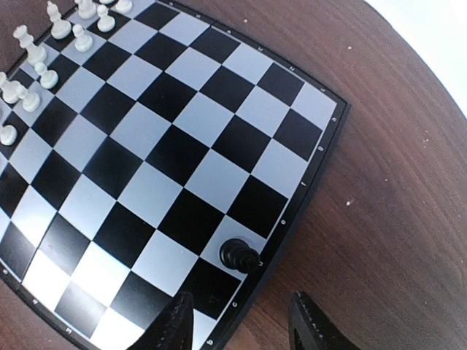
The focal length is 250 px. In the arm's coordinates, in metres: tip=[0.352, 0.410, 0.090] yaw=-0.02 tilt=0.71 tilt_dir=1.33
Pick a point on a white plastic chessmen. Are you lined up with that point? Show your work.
White plastic chessmen: at (36, 52)
Where the gripper would land if lowered straight down: (224, 284)
Error right in the picture: about -0.163 m
Error up in the picture: about 0.165 m
Picture right, in the arm's axes = (cos(yaw), sin(yaw)) = (cos(-0.02), sin(-0.02)) = (1.000, -0.020)
Picture up, in the arm's axes = (-sin(yaw), cos(yaw)) = (0.020, 1.000)
Move = error right * picture right + error up * picture up = -0.163 * (1.000, -0.020) + 0.165 * (0.020, 1.000) = (-0.160, 0.168) m
Target = tip + move = (0.352, 0.410) + (-0.160, 0.168) = (0.192, 0.578) m
Length of the move = sqrt((-0.160)^2 + 0.168^2) = 0.232 m
Lined up (within 0.02 m)? 0.232 >= 0.02, so no
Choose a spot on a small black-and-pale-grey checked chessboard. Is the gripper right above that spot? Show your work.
Small black-and-pale-grey checked chessboard: at (179, 140)
Where the gripper would land if lowered straight down: (224, 284)
Error right in the picture: about -0.031 m
Error up in the picture: about 0.092 m
Picture right, in the arm's axes = (cos(yaw), sin(yaw)) = (cos(-0.02), sin(-0.02)) = (1.000, -0.020)
Picture up, in the arm's axes = (-sin(yaw), cos(yaw)) = (0.020, 1.000)
Move = error right * picture right + error up * picture up = -0.031 * (1.000, -0.020) + 0.092 * (0.020, 1.000) = (-0.029, 0.093) m
Target = tip + move = (0.352, 0.410) + (-0.029, 0.093) = (0.323, 0.503) m
Length of the move = sqrt((-0.029)^2 + 0.093^2) = 0.097 m
Lined up (within 0.02 m)? 0.097 >= 0.02, so no
